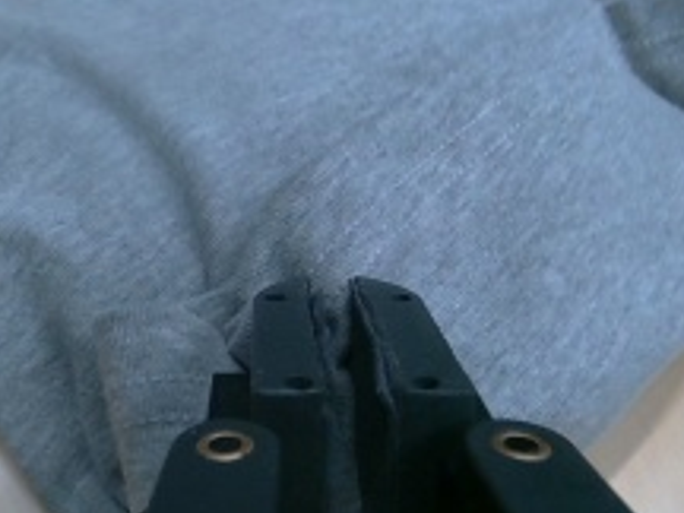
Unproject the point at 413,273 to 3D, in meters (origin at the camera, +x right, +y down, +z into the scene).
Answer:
(0.013, 0.003, 0.133)

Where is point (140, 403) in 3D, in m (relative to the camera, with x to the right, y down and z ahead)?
(-0.030, 0.022, 0.098)

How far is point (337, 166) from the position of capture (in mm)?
135

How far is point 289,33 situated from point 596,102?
3.17 inches

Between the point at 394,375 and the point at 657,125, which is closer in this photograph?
the point at 394,375

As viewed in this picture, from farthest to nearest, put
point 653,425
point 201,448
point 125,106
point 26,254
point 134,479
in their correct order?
1. point 653,425
2. point 125,106
3. point 26,254
4. point 134,479
5. point 201,448

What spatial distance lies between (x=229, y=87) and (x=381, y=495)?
0.349 ft

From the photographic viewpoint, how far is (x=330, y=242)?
0.413 ft

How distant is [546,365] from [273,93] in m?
0.08

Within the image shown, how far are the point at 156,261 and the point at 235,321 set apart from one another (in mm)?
21

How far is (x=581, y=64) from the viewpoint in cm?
19.2

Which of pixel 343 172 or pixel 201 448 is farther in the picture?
pixel 343 172

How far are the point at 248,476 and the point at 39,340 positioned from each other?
0.06 meters

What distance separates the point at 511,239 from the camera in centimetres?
14.9

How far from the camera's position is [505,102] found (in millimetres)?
173

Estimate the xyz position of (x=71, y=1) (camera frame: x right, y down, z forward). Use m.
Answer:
(-0.069, -0.065, 0.171)

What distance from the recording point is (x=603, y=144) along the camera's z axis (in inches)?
7.04

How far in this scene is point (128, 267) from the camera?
0.393 feet

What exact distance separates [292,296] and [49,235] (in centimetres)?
4.7

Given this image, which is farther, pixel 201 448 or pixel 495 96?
pixel 495 96

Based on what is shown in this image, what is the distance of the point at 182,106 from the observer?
0.15 m

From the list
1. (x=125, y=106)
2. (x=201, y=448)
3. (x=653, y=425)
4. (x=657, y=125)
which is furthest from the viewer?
(x=657, y=125)

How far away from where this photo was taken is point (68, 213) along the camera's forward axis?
12.5 cm
